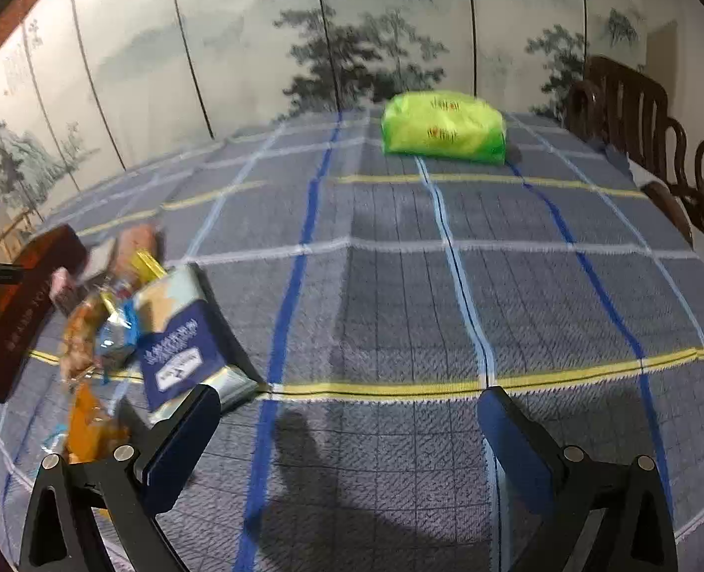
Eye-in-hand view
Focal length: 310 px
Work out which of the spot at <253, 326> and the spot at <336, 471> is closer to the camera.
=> The spot at <336, 471>
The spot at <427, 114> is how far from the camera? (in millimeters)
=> 285 mm
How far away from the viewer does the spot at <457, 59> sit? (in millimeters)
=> 789 mm
